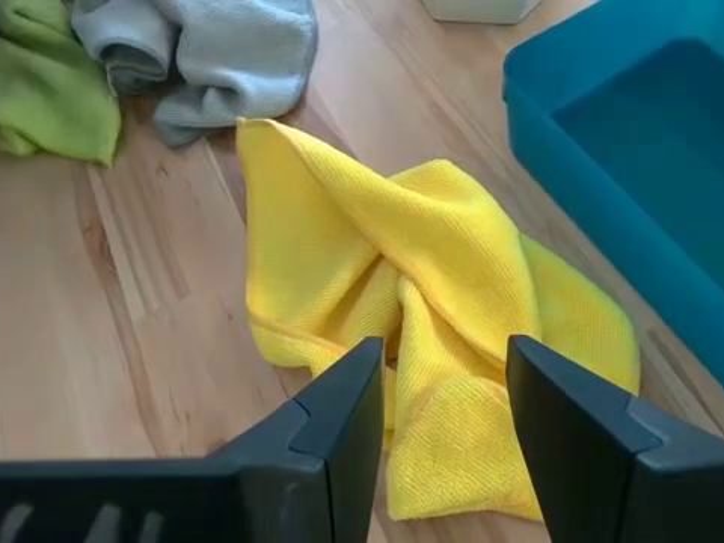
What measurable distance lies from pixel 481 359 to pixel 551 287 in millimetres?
65

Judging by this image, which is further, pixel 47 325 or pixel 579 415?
pixel 47 325

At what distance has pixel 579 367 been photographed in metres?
0.084

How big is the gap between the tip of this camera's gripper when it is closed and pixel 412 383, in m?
0.133

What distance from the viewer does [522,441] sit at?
9.3 centimetres

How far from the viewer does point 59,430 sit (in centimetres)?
29.8

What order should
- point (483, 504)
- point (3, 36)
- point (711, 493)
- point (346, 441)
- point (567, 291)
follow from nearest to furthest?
point (711, 493) < point (346, 441) < point (483, 504) < point (567, 291) < point (3, 36)

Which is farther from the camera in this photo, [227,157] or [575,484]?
[227,157]

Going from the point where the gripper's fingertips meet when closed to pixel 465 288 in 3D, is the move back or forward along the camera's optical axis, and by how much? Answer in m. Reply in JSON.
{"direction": "forward", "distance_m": 0.148}

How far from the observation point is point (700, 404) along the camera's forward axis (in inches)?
9.62

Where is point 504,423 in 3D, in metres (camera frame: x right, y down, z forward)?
(0.069, 0.073, 0.229)

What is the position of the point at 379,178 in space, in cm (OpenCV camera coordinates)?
(1.0, -5.0, 26.5)

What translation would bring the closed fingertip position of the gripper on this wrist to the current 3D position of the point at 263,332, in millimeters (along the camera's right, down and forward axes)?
(-73, 15, 168)

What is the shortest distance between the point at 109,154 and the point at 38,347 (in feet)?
0.475

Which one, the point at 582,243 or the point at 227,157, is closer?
the point at 582,243

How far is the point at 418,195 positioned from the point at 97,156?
256 mm

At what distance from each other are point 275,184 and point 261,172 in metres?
0.014

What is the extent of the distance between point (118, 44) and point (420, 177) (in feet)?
0.828

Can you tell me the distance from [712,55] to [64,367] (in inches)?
19.36

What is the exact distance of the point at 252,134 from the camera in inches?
12.50

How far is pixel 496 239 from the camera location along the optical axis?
0.253 metres

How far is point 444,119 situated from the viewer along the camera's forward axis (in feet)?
1.145

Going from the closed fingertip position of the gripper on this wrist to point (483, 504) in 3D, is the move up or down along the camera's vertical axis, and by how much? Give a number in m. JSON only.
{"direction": "down", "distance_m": 0.092}

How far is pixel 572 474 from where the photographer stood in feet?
0.237

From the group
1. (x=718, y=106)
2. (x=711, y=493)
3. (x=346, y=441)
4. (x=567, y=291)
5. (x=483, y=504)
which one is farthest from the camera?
(x=718, y=106)

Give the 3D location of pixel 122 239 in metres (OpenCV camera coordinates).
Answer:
(-0.164, -0.022, 0.350)

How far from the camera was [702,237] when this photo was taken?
11.10 inches
